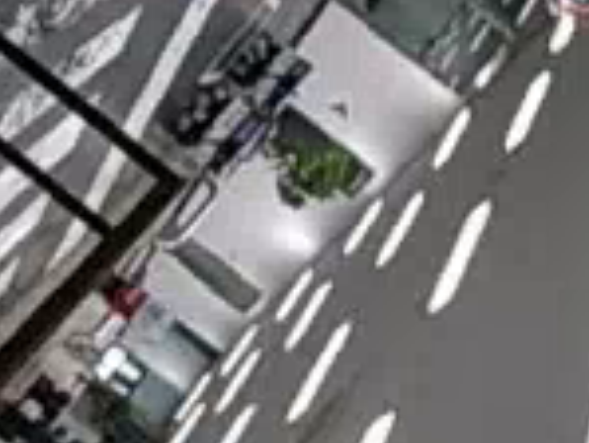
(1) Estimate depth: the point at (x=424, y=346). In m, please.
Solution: 6.14
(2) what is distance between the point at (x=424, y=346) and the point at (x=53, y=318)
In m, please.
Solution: 4.76
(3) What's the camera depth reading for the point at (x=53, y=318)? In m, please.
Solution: 1.63
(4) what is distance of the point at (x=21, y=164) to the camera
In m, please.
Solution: 2.15
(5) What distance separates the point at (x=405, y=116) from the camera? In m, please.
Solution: 10.04
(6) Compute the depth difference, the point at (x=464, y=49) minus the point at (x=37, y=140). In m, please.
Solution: 5.89
